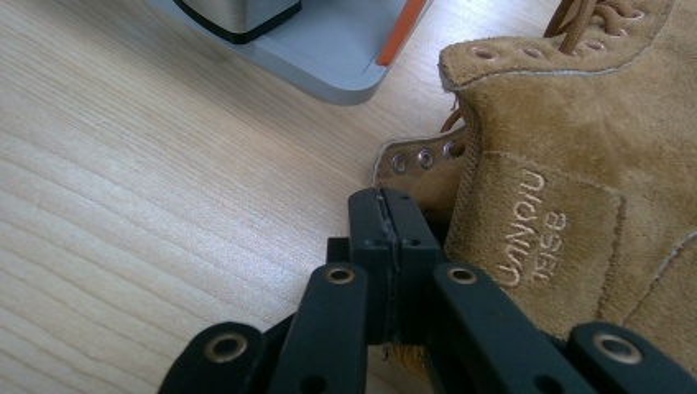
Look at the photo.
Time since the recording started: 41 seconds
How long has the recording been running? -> 41 seconds
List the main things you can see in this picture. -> Tan suede boot, black gripper, grey object with an orange strip, wooden surface
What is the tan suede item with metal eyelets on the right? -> It is a lace-up boot or shoe.
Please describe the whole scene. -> A black gripper reaches in from the bottom of the view over a light wood-grain surface. On the right is a tan suede shoe or boot with laces and stitched lettering, close to the gripper's tip. At the top is part of a grey object with a rounded corner and an orange strip.
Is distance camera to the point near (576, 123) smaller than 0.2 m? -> yes
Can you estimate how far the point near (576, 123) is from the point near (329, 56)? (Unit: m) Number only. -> 0.128
